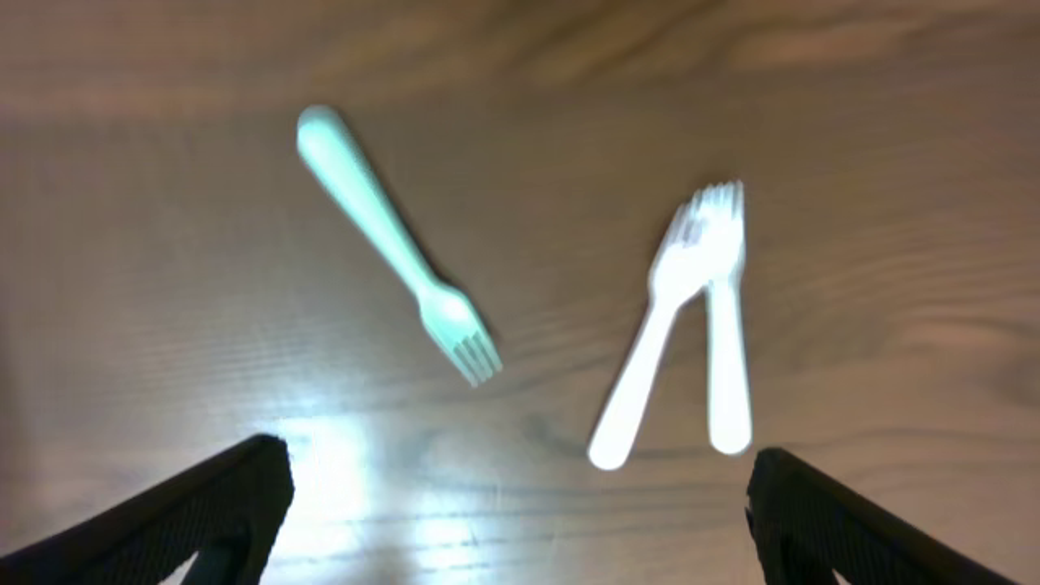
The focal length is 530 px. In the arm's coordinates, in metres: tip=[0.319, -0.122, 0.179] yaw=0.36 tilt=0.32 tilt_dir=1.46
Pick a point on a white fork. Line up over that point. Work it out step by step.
White fork: at (676, 273)
Where the gripper would land: (464, 305)
Error right in the picture ≈ 0.116 m
Error up in the picture ≈ 0.016 m
Picture right, in the arm's axes = (cos(yaw), sin(yaw)) = (cos(0.36), sin(0.36)) = (0.936, 0.352)
Picture up, in the arm's axes = (-sin(yaw), cos(yaw)) = (-0.352, 0.936)
Move = error right × picture right + error up × picture up = 0.116 × (0.936, 0.352) + 0.016 × (-0.352, 0.936) = (0.103, 0.056) m
New position = tip + move = (0.319, -0.122) + (0.103, 0.056) = (0.422, -0.066) m
Distance to move = √(0.103² + 0.056²) = 0.117 m
Already lined up (within 0.02 m)? 0.117 ≥ 0.02, so no
